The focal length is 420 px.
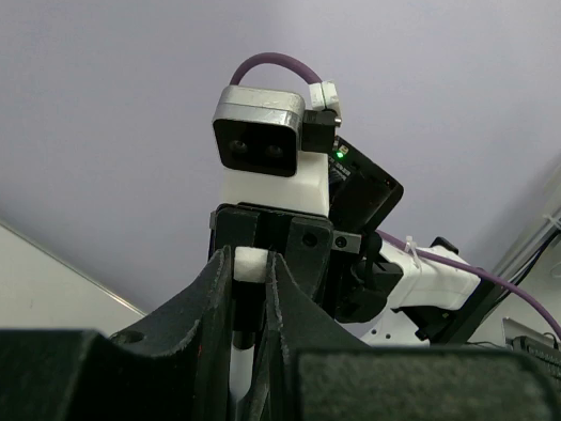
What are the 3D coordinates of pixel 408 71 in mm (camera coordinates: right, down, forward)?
(212, -231, 696)

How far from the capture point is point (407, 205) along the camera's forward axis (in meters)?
0.76

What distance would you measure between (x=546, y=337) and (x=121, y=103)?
817 millimetres

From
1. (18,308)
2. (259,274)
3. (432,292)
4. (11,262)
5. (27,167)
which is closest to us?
(259,274)

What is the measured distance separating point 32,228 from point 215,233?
0.73m

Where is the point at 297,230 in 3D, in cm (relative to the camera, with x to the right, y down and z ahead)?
(0.8, 0.9, 20.0)

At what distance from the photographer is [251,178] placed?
0.736 ft

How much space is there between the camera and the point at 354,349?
0.04 m

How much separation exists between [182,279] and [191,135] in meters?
0.28

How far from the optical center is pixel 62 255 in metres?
0.80

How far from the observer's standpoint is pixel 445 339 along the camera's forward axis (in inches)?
19.98

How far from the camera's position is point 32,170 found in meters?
0.76

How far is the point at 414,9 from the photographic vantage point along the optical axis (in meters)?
0.67

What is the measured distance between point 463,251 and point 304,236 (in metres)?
0.66

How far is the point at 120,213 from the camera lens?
772 mm

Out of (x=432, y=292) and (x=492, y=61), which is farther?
(x=492, y=61)

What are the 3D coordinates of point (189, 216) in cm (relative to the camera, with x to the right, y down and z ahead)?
(-16.8, 1.1, 76.7)

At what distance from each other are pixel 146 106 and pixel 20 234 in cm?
32.5

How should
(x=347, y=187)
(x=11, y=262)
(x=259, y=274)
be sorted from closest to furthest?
1. (x=259, y=274)
2. (x=347, y=187)
3. (x=11, y=262)

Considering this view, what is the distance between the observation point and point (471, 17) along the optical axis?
671mm

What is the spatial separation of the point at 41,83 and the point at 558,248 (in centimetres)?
93.5

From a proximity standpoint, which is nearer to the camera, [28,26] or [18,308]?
[18,308]

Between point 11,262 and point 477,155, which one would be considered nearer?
point 11,262
